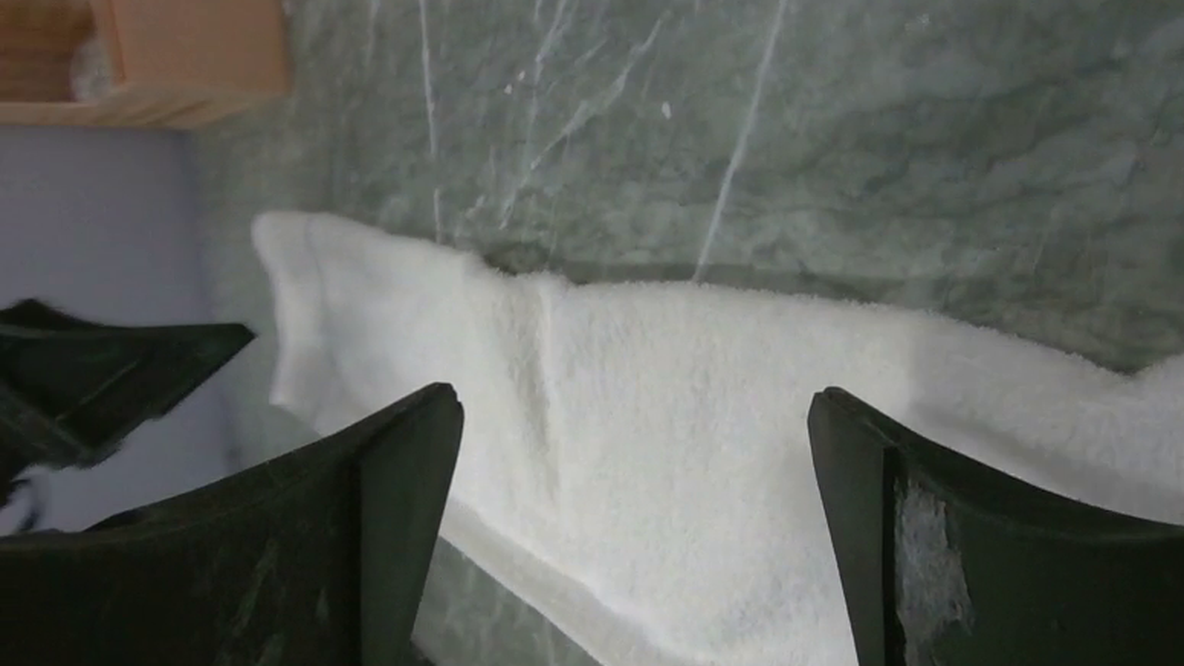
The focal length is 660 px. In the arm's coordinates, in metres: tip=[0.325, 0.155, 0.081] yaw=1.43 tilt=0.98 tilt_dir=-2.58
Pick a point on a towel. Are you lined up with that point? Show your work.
Towel: at (636, 510)
Where the gripper would land, going straight down: (813, 346)
Gap right in the image ~ -0.076 m
Gap up in the image ~ -0.079 m
Image right, in the arm's axes = (cos(yaw), sin(yaw)) = (cos(1.43), sin(1.43)) = (0.140, 0.990)
Image up, in the arm's axes = (-sin(yaw), cos(yaw)) = (-0.990, 0.140)
Move = gap right * image right + gap up * image up = -0.076 * (0.140, 0.990) + (-0.079) * (-0.990, 0.140) = (0.068, -0.086) m
New position = tip + move = (0.325, 0.155) + (0.068, -0.086) = (0.393, 0.069) m
Distance to move = sqrt(0.068**2 + (-0.086)**2) = 0.110 m
Lined up (within 0.02 m)? 0.110 >= 0.02, so no
